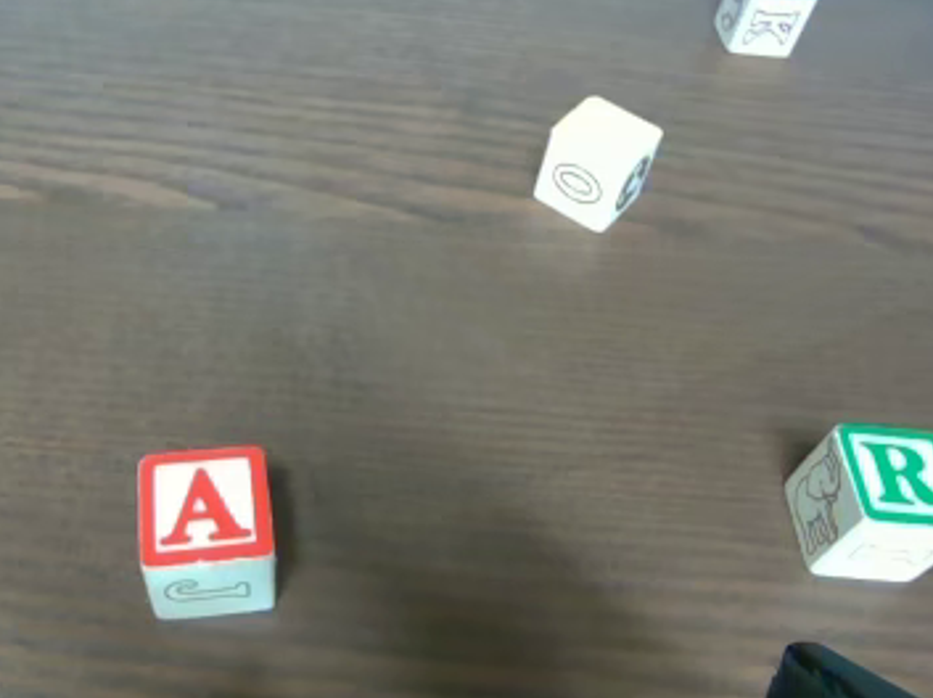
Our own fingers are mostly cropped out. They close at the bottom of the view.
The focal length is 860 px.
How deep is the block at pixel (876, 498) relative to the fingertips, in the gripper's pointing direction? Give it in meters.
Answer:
It's 0.109 m.
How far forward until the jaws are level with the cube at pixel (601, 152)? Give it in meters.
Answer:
I'd say 0.224 m.
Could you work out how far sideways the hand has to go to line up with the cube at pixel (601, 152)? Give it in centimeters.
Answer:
Just about 8.0 cm right.
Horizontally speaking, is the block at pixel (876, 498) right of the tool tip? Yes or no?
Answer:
Yes
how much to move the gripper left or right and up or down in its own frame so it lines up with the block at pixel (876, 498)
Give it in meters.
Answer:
Shift 0.129 m right and 0.047 m down.
